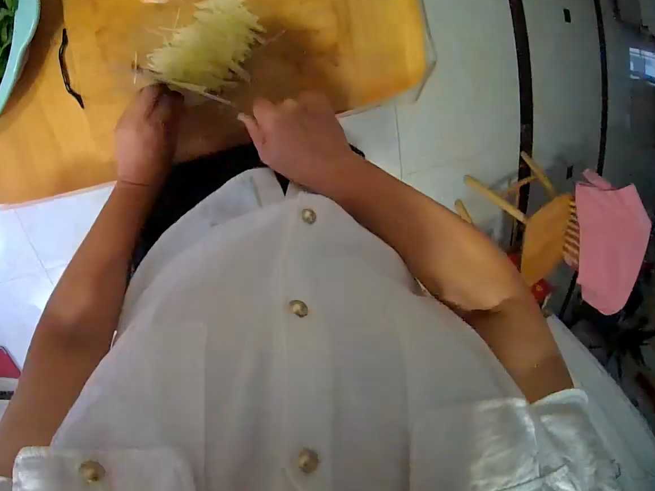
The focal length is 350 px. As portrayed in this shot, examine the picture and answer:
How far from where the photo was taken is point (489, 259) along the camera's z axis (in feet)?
0.96

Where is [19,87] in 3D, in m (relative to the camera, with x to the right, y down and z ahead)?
(-0.402, -0.212, 0.292)

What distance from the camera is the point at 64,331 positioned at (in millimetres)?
243

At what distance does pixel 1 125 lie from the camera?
0.31 meters

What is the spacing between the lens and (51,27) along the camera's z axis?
0.877ft

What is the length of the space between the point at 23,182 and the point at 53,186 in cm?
5.9

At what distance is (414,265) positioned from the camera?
12.54 inches

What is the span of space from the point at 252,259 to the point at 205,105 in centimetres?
27.7

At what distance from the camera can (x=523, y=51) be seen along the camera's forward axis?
1379mm

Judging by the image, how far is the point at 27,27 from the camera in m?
0.20

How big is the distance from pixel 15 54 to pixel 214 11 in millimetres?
240

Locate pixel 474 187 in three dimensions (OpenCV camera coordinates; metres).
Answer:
(0.785, -0.277, 1.696)

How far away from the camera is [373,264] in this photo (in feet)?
0.84

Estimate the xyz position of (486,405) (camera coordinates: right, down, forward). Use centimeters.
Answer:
(8.7, 8.2, 15.4)

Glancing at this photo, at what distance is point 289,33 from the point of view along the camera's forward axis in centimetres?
38.6
